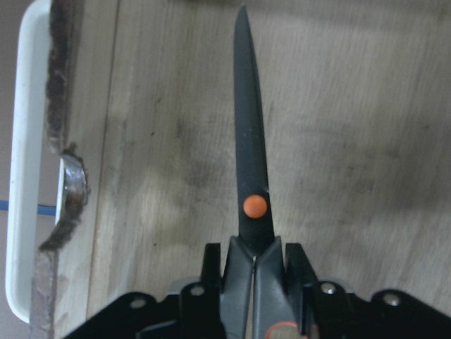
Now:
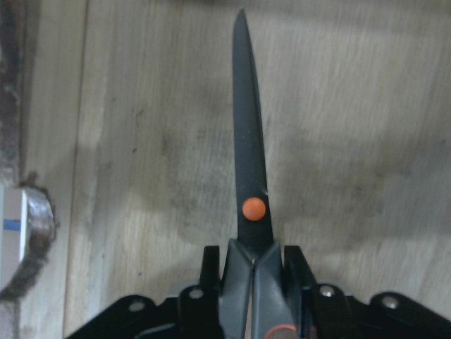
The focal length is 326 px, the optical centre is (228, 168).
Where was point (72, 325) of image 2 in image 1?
[97, 282]
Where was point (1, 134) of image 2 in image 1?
[50, 110]
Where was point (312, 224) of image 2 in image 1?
[309, 201]
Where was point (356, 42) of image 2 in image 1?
[349, 38]
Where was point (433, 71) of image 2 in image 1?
[418, 64]
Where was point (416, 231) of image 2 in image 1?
[403, 207]
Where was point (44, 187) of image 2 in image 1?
[80, 157]
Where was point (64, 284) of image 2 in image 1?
[93, 244]
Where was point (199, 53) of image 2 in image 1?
[210, 47]
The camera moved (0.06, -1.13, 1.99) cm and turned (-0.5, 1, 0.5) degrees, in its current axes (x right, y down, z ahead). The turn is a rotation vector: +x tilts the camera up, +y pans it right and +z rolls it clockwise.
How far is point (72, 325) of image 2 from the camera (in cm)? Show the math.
In image 1: (97, 282)
Lens distortion: small
Without the rotation = (97, 282) rotated by (0.5, -1, -0.5) degrees = (92, 281)
Parallax in y = 281 − 325 = -44 px
Pixels from centre = 281 − 168 = 113 px
Depth = (focal length × move down − pixels from centre × move ahead) / parallax = (326 × (-1.13) − 113 × 1.99) / (-44) = (-368.38 − 224.87) / (-44) = -593.25 / (-44) = 13.5 cm
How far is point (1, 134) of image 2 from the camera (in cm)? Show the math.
In image 1: (50, 110)
Lens distortion: small
Without the rotation = (50, 110) rotated by (0.5, -1, -0.5) degrees = (42, 108)
Parallax in x = 42 − 1 = 41 px
Pixels from centre = 42 − 228 = -186 px
Depth = (focal length × move right − pixels from centre × move ahead) / parallax = (326 × 0.06 − (-186) × 1.99) / 41 = (19.56 − (-370.14)) / 41 = 389.7 / 41 = 9.5 cm
